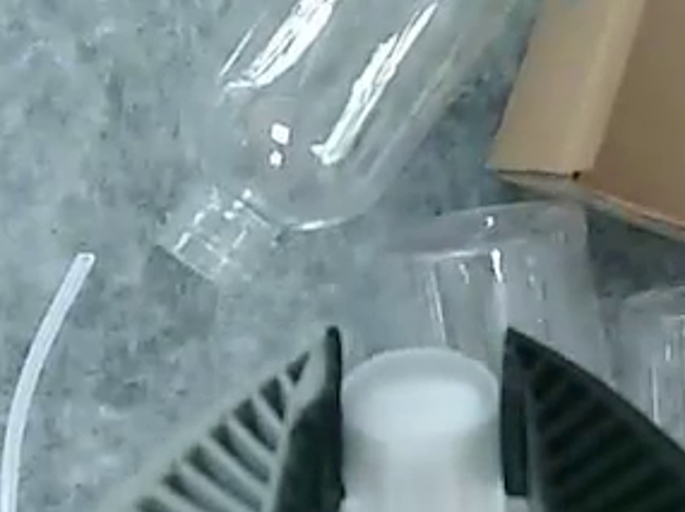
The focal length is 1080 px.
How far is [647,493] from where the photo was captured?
0.099 m

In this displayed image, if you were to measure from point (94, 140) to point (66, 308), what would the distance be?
3.4 cm

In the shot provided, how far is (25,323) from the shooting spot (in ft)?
0.727

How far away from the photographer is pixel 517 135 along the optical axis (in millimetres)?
217

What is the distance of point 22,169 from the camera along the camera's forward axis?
0.727 feet

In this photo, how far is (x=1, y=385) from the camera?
0.221m

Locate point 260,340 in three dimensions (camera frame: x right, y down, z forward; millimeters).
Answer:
(-17, 17, 226)

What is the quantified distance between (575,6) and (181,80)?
0.080m

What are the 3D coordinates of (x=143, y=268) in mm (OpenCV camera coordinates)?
(-39, 2, 224)

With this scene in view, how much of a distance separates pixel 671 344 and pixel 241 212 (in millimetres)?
99

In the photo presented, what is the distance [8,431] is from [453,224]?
0.097 m

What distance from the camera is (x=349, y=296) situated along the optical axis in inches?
8.98

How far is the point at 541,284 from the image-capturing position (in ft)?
0.767

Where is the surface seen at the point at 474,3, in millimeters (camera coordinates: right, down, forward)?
(28, -54, 231)

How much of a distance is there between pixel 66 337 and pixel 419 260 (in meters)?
0.072

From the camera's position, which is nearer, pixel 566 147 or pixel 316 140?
pixel 566 147

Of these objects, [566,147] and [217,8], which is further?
[217,8]

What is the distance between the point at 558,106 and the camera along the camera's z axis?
0.643ft

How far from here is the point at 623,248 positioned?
236 millimetres

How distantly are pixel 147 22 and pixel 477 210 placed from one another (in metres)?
0.077

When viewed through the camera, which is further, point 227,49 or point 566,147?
point 227,49
